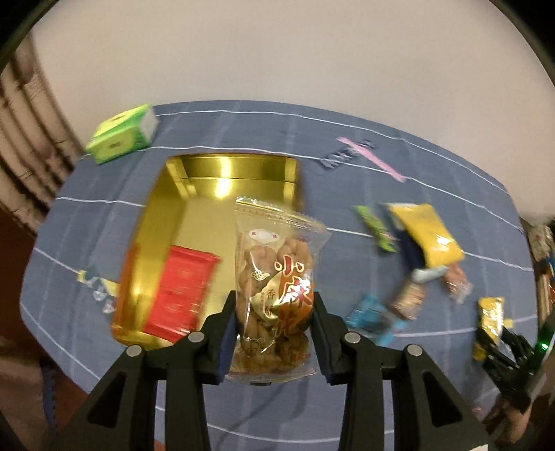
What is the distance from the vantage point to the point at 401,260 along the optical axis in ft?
0.787

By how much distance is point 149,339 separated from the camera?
18.8cm

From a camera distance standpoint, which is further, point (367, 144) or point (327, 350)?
point (367, 144)

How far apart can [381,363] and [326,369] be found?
2.1 cm

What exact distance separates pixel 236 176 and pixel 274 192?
0.058 meters

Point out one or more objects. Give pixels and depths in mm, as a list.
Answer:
- red packet (180, 295): 202 mm
- green box (121, 135): 281 mm

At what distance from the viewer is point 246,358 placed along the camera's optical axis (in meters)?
0.093

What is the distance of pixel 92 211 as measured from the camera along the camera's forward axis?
0.263 metres

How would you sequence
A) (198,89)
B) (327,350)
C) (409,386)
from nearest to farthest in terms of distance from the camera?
(409,386)
(327,350)
(198,89)

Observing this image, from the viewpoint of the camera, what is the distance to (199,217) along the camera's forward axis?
0.260m

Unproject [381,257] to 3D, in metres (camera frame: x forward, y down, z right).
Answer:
(0.242, 0.022, 0.134)

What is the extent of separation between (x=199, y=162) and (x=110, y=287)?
205mm

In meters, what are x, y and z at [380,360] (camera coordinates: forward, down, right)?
(0.059, 0.042, 0.037)

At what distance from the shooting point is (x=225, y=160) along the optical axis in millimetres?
256

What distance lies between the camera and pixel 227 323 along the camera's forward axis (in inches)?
3.38

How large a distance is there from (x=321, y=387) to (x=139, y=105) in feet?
2.304

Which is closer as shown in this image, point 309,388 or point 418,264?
point 309,388

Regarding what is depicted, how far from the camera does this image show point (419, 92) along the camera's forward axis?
0.928 feet
